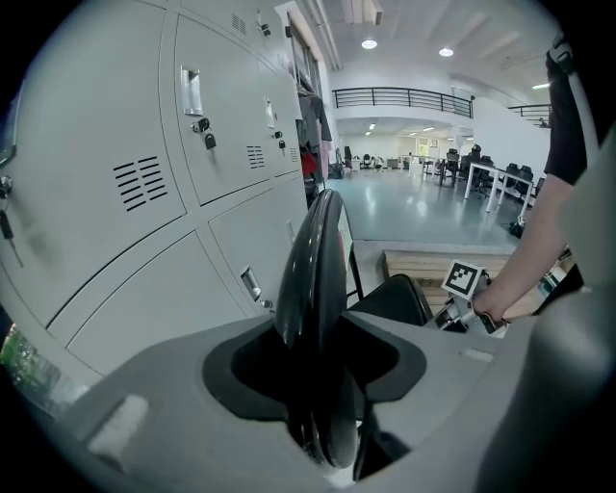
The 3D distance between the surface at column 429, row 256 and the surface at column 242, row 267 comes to 143.4 centimeters.
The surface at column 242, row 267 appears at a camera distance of 31.9 centimeters.
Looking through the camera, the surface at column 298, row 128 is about 109.6 centimeters away.
